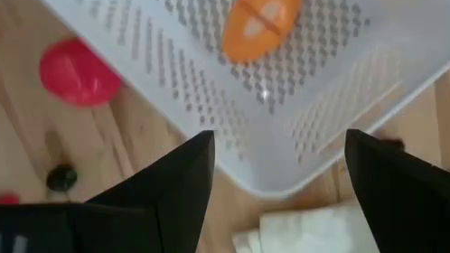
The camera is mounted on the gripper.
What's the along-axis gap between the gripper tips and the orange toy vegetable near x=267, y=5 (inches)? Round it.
4 inches.
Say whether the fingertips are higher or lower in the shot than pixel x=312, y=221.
Higher.
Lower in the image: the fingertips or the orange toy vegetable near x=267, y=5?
The fingertips.
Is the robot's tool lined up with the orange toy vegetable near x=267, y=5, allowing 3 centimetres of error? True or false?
false
